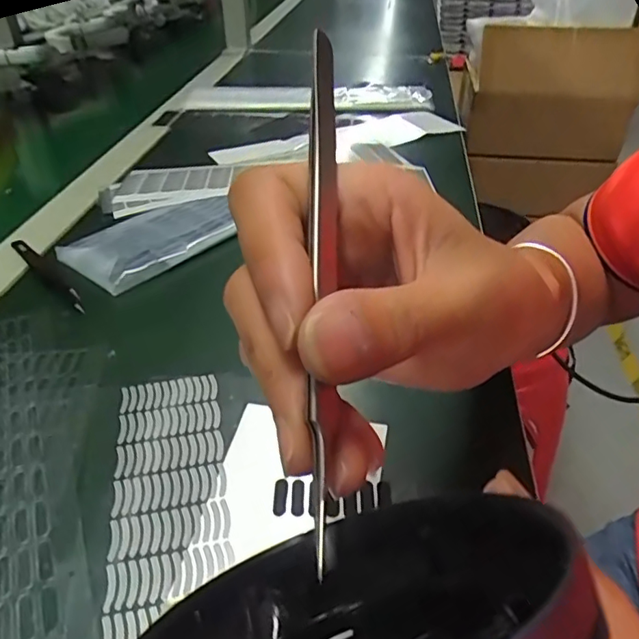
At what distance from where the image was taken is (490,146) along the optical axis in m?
1.232

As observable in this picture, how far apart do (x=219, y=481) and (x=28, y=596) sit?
0.295 feet

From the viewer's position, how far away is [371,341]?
13.2cm

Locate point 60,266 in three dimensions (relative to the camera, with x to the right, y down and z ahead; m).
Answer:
(-0.192, -0.039, 0.407)

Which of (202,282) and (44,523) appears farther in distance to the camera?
(202,282)

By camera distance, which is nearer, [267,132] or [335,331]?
[335,331]

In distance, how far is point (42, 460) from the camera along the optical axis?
27.7 centimetres

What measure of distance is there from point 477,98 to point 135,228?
1.001 meters

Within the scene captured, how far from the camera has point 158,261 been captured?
41.3 centimetres

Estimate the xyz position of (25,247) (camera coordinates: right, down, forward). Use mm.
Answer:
(-229, -56, 427)

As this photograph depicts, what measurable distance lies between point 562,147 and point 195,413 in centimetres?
126.4

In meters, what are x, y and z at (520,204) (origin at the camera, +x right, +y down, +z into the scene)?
(0.476, -0.272, 1.301)

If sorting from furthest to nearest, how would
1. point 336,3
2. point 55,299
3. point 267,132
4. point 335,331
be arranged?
point 336,3 > point 267,132 > point 55,299 > point 335,331

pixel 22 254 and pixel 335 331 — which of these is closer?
pixel 335 331

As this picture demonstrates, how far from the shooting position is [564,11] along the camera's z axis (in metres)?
1.238

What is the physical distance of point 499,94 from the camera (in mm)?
1222

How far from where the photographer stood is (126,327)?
1.185ft

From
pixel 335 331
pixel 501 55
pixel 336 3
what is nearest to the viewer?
pixel 335 331

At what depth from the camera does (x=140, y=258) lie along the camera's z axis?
409 mm

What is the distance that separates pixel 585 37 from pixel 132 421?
1.387m

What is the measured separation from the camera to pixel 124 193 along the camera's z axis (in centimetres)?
49.9

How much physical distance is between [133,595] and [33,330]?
7.83 inches

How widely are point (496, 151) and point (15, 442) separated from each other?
1191 millimetres
